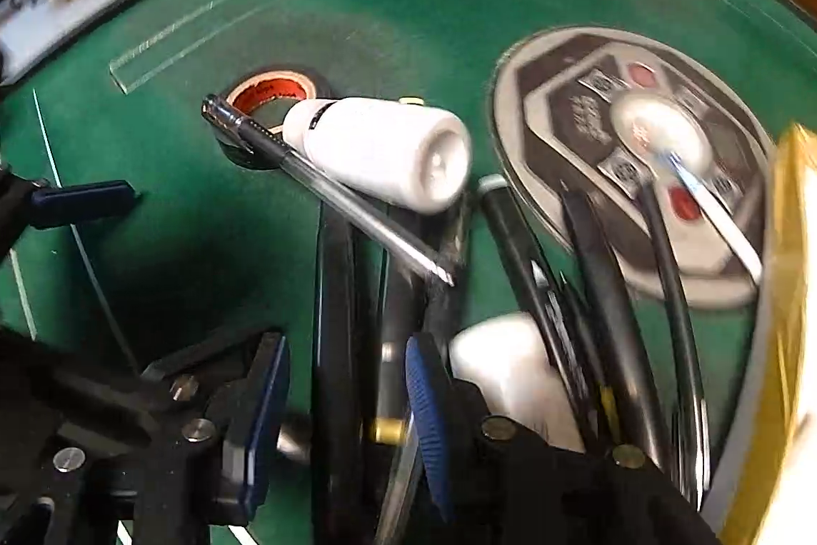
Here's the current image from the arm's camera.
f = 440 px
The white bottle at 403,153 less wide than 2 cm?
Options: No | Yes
No
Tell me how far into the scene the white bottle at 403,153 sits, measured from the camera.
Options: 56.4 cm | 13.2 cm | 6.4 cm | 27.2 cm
13.2 cm
